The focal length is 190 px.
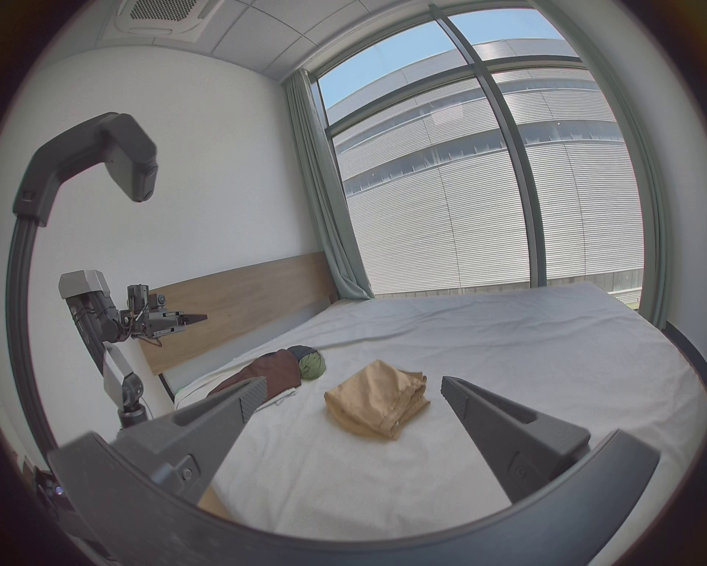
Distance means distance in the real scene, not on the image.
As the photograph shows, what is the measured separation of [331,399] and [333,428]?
8.3cm

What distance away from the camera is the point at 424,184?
4.174ft

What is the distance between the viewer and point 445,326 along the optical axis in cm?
82.9

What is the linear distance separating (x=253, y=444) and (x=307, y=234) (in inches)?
60.31

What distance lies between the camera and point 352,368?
2.260 ft

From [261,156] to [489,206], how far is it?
177.3cm

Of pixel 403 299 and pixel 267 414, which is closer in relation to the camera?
pixel 267 414

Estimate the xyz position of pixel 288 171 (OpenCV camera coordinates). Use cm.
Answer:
(-57.6, -100.6, 152.3)

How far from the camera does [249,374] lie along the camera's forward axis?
0.65 meters

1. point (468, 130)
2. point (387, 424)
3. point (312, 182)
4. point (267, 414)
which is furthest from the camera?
point (312, 182)

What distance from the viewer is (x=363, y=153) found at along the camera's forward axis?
1444 millimetres

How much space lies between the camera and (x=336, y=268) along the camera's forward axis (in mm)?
1605

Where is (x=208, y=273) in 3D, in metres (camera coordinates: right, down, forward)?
(-0.831, -0.055, 0.937)

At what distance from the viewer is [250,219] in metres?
1.21

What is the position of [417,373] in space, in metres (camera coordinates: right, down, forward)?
(0.199, 0.276, 0.541)

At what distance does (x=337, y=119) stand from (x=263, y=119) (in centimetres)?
70.4

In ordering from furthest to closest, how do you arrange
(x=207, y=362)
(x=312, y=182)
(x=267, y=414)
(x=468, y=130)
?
(x=312, y=182) → (x=468, y=130) → (x=207, y=362) → (x=267, y=414)

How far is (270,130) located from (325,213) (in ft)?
3.18

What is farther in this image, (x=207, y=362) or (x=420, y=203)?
(x=420, y=203)

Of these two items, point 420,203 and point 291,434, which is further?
point 420,203

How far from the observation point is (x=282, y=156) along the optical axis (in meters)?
1.47

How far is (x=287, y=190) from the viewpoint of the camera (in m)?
1.50

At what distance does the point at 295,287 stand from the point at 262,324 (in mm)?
387
